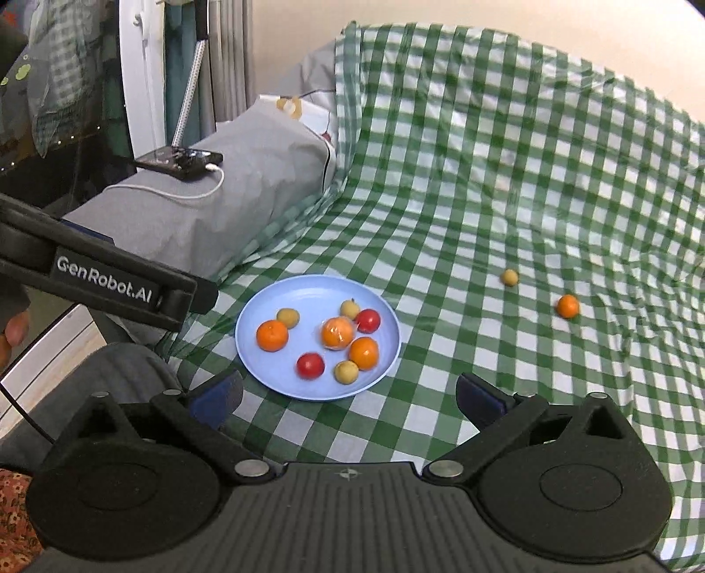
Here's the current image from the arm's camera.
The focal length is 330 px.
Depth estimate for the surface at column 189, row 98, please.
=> 66.3 cm
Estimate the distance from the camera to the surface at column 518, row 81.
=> 52.4 cm
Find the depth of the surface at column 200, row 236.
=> 40.2 cm
